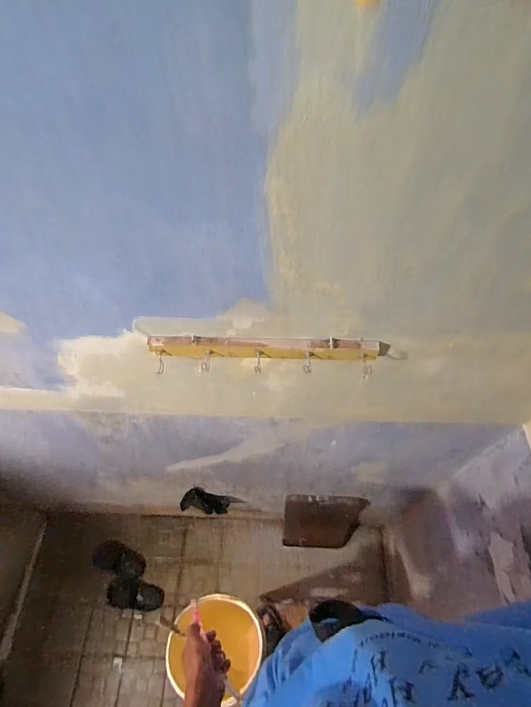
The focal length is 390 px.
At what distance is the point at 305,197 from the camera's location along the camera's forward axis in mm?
431

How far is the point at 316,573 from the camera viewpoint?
200.2 cm

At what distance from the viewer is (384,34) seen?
0.306 metres

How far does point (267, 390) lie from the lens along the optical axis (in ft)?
2.797

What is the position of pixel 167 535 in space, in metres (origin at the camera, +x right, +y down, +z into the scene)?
(-0.528, 0.981, 2.115)

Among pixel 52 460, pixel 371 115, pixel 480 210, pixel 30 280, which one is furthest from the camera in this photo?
pixel 52 460

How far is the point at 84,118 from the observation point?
377 mm

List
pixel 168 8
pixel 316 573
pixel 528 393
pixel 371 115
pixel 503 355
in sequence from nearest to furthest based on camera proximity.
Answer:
1. pixel 168 8
2. pixel 371 115
3. pixel 503 355
4. pixel 528 393
5. pixel 316 573

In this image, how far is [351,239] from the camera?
475mm

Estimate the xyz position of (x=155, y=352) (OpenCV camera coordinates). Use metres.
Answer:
(-0.192, -0.002, 0.688)

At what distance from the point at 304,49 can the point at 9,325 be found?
627 mm

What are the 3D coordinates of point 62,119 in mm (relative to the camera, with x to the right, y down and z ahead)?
(-196, -226, 378)

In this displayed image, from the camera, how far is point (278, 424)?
990 mm

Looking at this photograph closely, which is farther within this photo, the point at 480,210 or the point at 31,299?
the point at 31,299

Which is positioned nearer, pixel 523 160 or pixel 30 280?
pixel 523 160

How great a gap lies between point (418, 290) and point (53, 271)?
1.672 feet

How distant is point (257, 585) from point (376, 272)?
6.407ft

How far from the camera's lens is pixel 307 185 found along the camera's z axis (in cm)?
41.9

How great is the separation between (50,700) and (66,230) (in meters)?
2.315

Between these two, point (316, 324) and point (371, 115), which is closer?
point (371, 115)

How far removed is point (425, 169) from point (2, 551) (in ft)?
6.892

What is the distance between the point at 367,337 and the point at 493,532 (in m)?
0.755

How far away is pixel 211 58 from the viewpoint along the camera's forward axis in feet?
1.083
